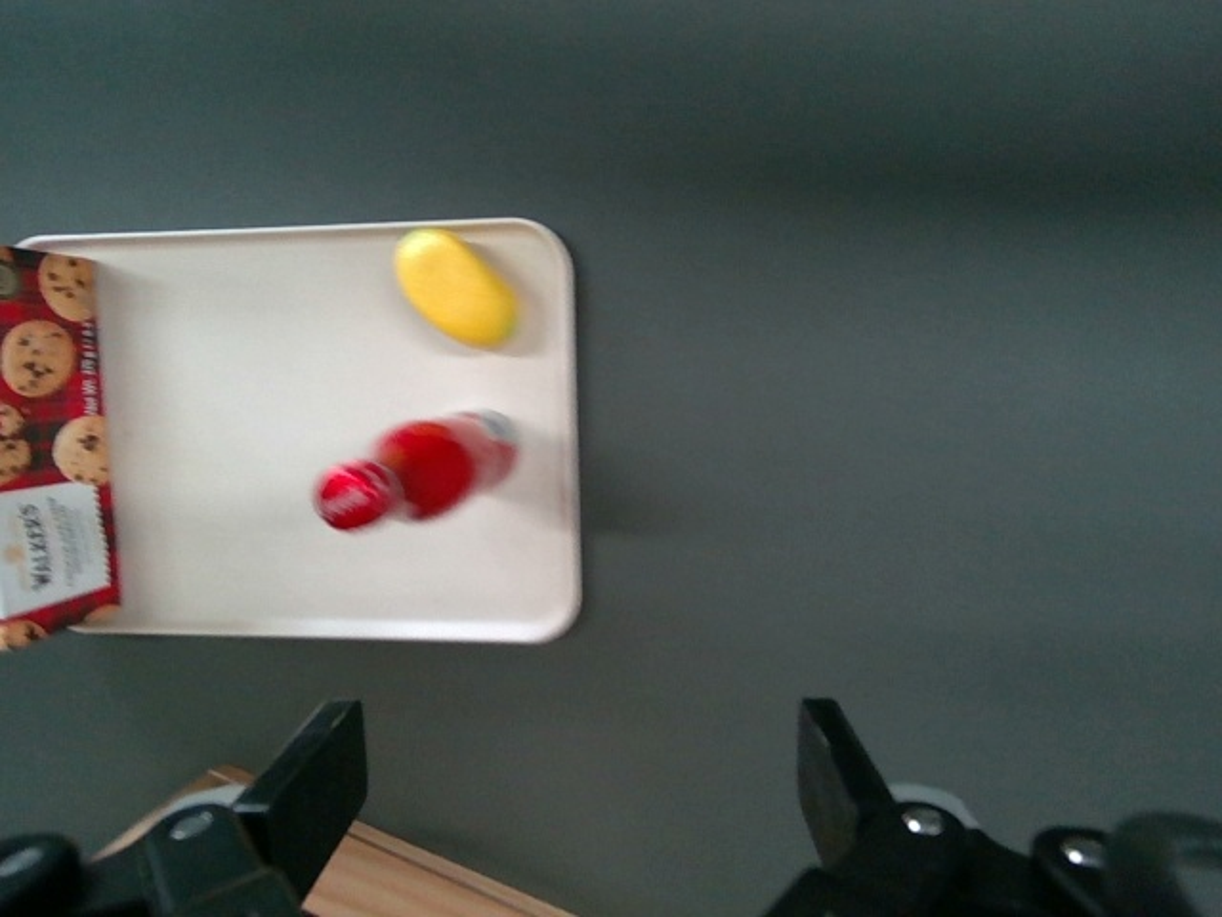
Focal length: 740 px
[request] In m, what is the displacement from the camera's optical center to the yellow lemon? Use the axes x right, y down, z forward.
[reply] (-0.098, -0.101, 0.417)
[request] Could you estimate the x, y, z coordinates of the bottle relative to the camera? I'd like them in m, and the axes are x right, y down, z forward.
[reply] (-0.087, 0.003, 0.332)
